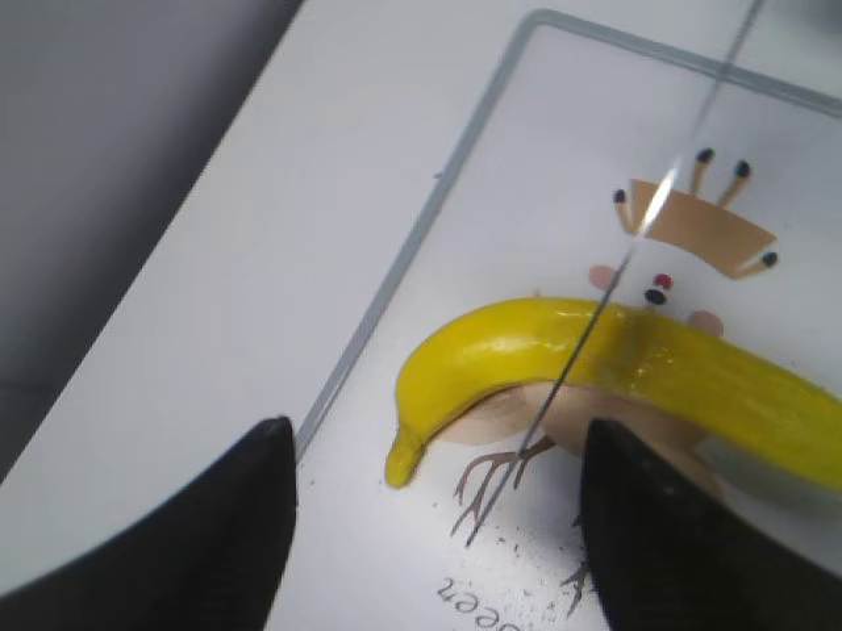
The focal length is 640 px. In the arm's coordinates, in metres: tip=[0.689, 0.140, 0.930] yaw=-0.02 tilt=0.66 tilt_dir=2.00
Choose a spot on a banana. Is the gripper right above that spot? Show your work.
Banana: at (641, 355)
Going straight down, the gripper lands at: (549, 458)
Error right in the image ≈ 0.037 m
Error up in the image ≈ 0.038 m
Image right, in the arm's axes = (cos(yaw), sin(yaw)) = (cos(-0.02), sin(-0.02)) = (1.000, -0.020)
Image up, in the arm's axes = (-sin(yaw), cos(yaw)) = (0.020, 1.000)
Move = error right × image right + error up × image up = 0.037 × (1.000, -0.020) + 0.038 × (0.020, 1.000) = (0.038, 0.037) m
New position = tip + move = (0.689, 0.140) + (0.038, 0.037) = (0.727, 0.177) m
Length of the move = √(0.038² + 0.037²) = 0.053 m
Lined up (within 0.02 m)? 0.053 ≥ 0.02, so no
